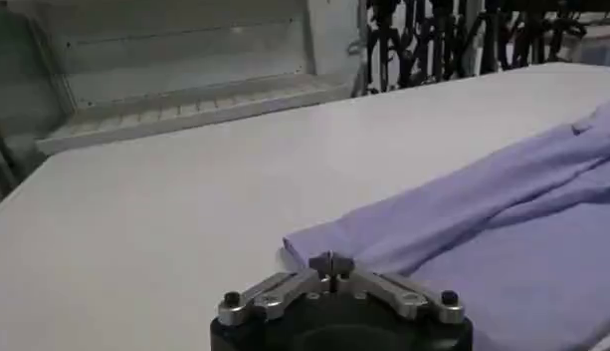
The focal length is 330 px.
[INFO] distant one of pixel 193,268, pixel 61,136: pixel 61,136
[INFO] d(pixel 239,21, pixel 193,268) (centimeters): 120.6
[INFO] range to pixel 448,72 (centimeters): 149.2
[INFO] estimated depth of pixel 239,21 (centimeters): 126.3
[INFO] d(pixel 440,72, pixel 585,200) (centimeters): 118.7
[INFO] pixel 585,200 depth (from camera) (centimeters): 29.9
